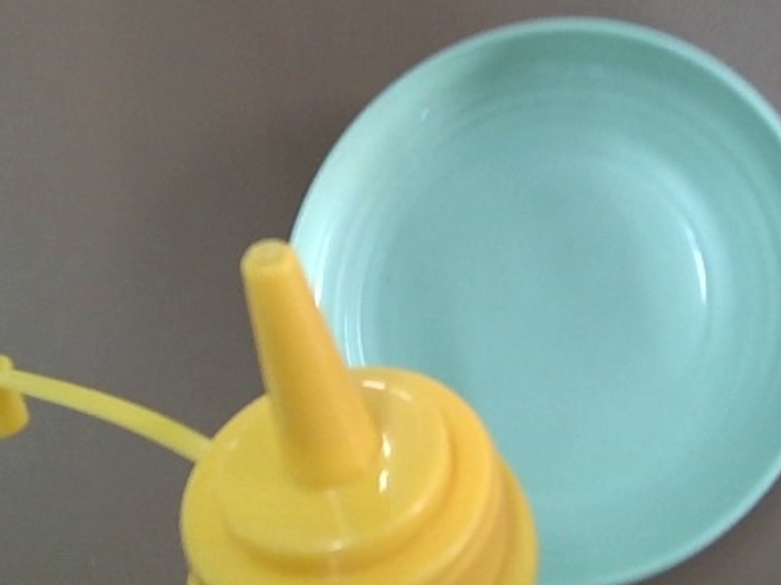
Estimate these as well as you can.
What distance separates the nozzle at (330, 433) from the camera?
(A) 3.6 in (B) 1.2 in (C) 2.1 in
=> A
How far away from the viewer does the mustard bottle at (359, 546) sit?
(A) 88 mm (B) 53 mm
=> A
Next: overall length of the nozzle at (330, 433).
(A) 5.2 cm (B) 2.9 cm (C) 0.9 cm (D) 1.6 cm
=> B
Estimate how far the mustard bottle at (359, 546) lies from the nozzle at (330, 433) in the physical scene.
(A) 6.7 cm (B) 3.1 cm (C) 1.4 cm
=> C
